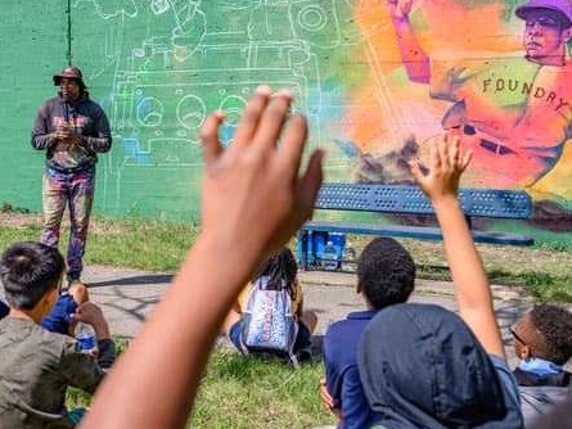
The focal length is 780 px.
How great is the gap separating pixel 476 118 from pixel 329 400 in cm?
713

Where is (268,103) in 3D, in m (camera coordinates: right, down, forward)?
(-0.02, -0.13, 0.91)

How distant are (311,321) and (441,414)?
122 inches

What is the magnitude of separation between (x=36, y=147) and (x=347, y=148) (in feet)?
15.0

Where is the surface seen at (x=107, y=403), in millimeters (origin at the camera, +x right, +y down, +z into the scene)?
(-177, 188, 758)

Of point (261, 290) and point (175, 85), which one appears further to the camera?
point (175, 85)

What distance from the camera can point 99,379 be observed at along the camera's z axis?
3300 millimetres

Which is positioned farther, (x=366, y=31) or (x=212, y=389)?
(x=366, y=31)

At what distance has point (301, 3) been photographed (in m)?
10.5

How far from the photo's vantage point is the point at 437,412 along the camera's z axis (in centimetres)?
210

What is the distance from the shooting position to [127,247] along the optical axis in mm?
8944

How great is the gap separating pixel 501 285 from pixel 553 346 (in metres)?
4.21

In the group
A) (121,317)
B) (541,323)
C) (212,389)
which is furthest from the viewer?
(121,317)

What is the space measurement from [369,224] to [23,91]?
5.65 meters

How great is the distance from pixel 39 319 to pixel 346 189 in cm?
614

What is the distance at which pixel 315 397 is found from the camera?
4336mm

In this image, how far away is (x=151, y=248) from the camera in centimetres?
888

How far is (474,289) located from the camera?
226 cm

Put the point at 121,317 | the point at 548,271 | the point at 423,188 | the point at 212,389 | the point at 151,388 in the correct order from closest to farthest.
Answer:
the point at 151,388 → the point at 423,188 → the point at 212,389 → the point at 121,317 → the point at 548,271

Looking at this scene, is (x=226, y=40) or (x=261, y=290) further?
(x=226, y=40)

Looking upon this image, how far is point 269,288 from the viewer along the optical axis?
4.72m

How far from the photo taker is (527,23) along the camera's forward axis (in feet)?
31.9

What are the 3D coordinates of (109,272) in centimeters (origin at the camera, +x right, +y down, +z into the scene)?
(-181, 60, 784)
